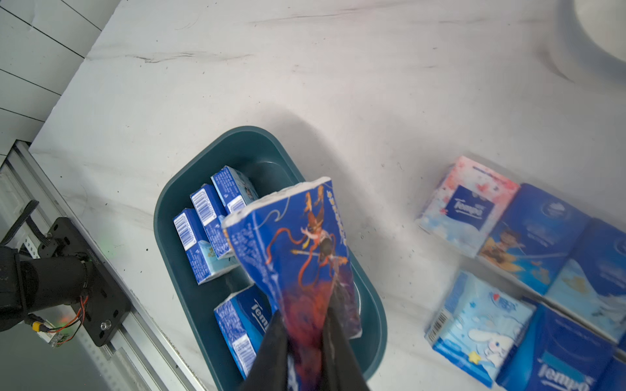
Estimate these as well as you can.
What depth would a depth sensor at the camera report for the storage box at pixel (236, 140)?
[a] 23.5 cm
[b] 11.2 cm
[c] 5.3 cm
[a] 23.5 cm
Find the distance between the point at (493, 124) and the camera.
[a] 22.7 cm
[b] 33.9 cm
[a] 22.7 cm
How big is the depth gap between the point at (104, 338) and the point at (440, 152)?
[a] 6.6 cm
[b] 3.2 cm
[a] 6.6 cm
